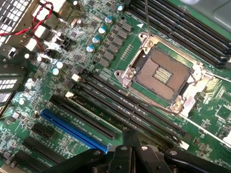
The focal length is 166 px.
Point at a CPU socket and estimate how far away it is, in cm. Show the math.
Pixel: (162, 76)
Edges: (133, 57), (194, 96)
Apparent size = sqrt((194 - 133)^2 + (96 - 57)^2) = 72 px
Real size ≈ 8.6 cm
Distance from the camera = focal length * real size / apparent size = 166 * 8.6 / 72 = 19.8 cm
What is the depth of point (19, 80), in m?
0.20
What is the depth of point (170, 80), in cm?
20.5
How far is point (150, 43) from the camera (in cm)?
20.1
